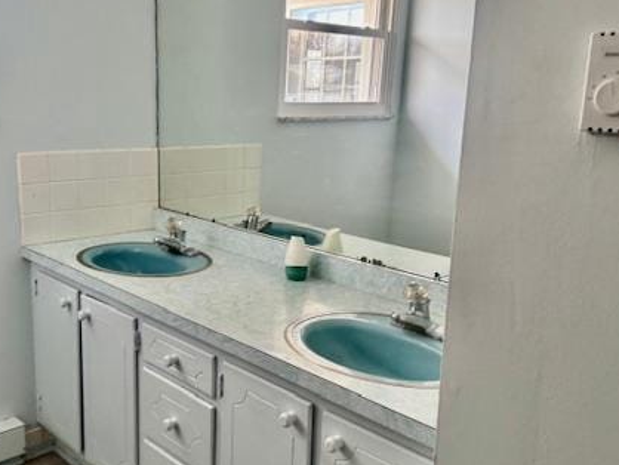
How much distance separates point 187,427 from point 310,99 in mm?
1177

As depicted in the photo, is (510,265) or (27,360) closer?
(510,265)

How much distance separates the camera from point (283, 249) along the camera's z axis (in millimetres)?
2272

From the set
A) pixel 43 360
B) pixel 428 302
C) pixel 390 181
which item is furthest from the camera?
pixel 43 360

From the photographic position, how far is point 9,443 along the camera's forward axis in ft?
7.78

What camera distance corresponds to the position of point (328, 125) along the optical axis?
7.40 ft

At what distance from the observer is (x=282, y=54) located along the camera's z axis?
2.37 metres

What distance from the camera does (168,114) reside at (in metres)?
2.72

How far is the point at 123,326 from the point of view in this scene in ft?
6.55

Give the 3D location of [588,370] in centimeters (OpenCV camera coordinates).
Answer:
(37, 19, 90)

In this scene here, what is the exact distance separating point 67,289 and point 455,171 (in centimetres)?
135

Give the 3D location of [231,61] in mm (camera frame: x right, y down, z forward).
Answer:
(-303, -663, 2550)

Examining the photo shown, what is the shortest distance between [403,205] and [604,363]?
1.16 metres

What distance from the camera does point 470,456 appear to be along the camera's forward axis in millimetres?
1035

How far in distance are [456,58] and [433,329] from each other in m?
0.74

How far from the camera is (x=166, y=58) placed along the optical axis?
2667mm

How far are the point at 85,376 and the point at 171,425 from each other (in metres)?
0.52

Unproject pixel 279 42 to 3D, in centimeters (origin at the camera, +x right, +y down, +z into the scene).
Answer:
(-11, -68, 237)

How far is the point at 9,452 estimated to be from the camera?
238 centimetres

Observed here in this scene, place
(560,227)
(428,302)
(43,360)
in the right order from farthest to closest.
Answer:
(43,360)
(428,302)
(560,227)

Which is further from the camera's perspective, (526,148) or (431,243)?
(431,243)

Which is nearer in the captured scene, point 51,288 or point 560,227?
point 560,227

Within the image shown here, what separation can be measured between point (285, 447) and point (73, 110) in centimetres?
158
